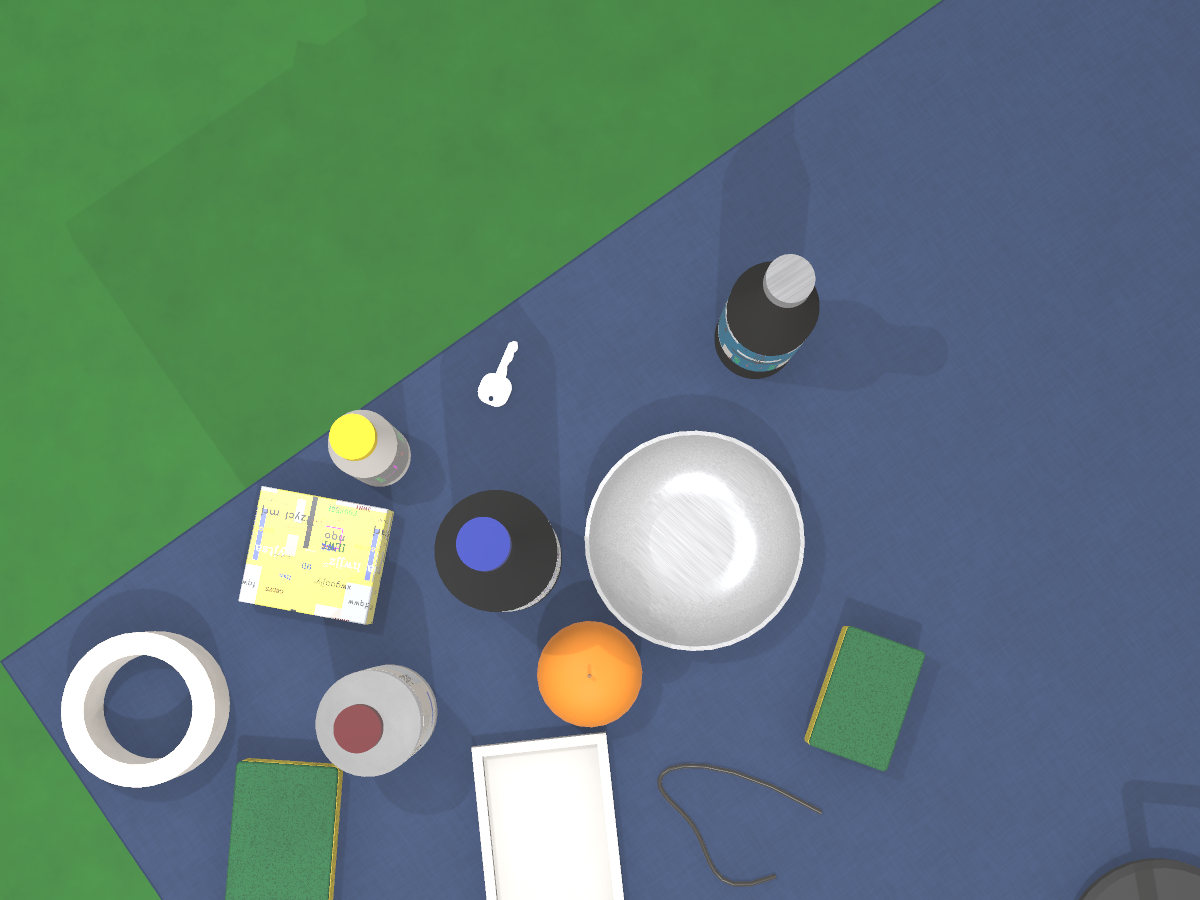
Q: I need the length of the sponge seen at (864,697). Use cm. Roughly is fine. Write numbers in words.
A: Nine centimetres
Q: In this image, is the sponge seen at (864,697) narrower than 4.6 centimetres?
A: No
